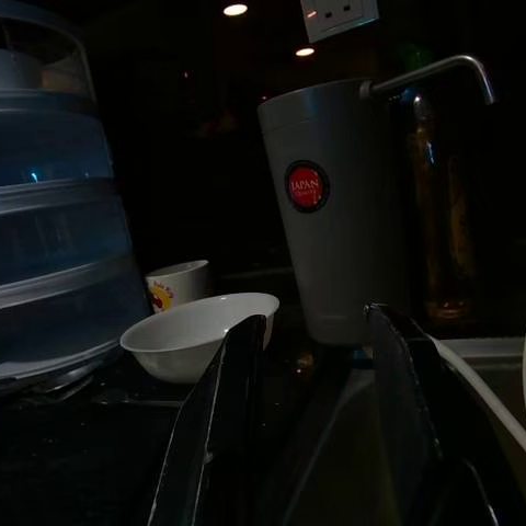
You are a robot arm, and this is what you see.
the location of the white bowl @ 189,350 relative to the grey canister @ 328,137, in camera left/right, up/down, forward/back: 12.1 cm to the left, 18.7 cm down and 1.9 cm back
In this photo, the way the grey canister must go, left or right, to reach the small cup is left.
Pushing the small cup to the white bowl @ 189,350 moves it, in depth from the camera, closer
